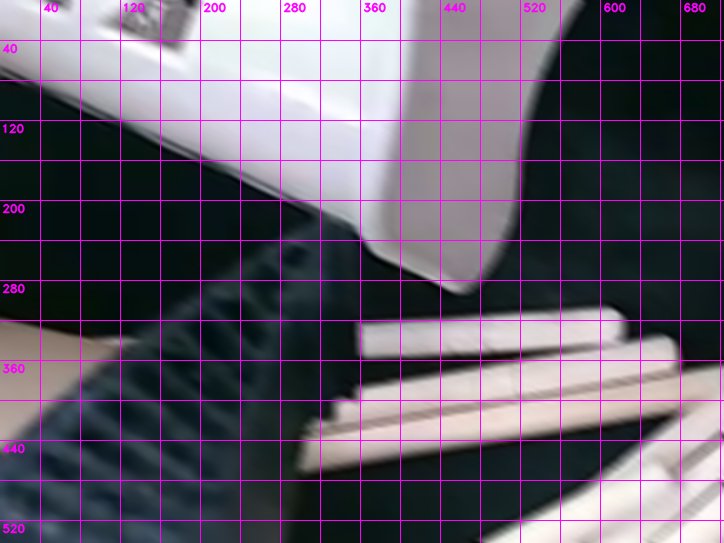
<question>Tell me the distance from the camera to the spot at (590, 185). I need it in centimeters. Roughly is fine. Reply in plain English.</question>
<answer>The depth is 20cm.</answer>
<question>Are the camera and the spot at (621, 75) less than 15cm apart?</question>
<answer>No.</answer>
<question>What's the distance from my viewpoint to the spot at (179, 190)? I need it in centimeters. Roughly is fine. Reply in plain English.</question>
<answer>About 22cm.</answer>
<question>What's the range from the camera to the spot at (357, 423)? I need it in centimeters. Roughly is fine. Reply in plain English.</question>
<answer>The depth is 20cm.</answer>
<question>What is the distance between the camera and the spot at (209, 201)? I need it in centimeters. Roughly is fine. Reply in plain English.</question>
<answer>I'd estimate 22cm.</answer>
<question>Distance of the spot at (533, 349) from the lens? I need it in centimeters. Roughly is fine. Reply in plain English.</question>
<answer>Looks like 20cm.</answer>
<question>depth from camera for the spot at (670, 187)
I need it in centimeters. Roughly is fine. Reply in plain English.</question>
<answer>The camera is 19cm from the spot at (670, 187).</answer>
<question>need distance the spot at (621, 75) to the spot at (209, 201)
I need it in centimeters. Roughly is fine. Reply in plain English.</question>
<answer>Just about 7cm.</answer>
